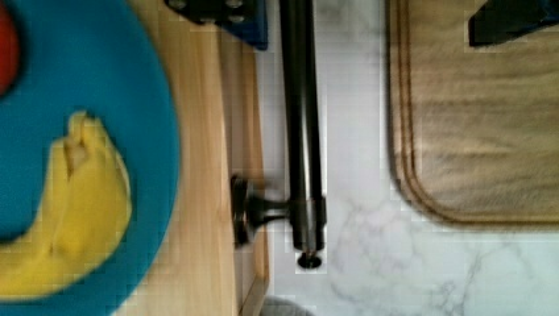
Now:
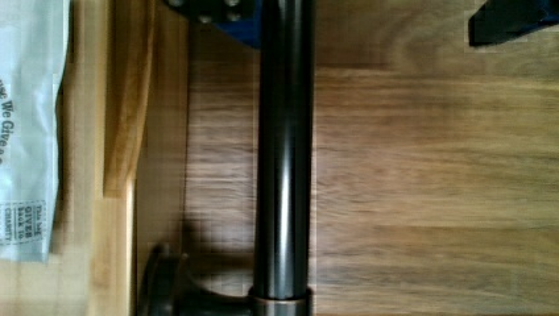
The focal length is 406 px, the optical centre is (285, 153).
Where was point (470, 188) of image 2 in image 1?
out of view
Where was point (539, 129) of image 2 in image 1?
out of view
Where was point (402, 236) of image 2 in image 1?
out of view
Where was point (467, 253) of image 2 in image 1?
out of view
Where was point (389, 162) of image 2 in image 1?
out of view
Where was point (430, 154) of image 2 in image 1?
out of view
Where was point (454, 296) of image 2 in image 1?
out of view
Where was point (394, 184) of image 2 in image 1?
out of view
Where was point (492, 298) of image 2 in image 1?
out of view
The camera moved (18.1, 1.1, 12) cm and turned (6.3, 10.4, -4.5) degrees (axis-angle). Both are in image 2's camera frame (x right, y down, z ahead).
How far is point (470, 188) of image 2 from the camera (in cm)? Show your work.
In image 1: out of view, so can't triangulate
Depth ≈ 23.1 cm
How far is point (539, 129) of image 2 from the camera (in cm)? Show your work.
In image 1: out of view, so can't triangulate
Depth ≈ 23.6 cm
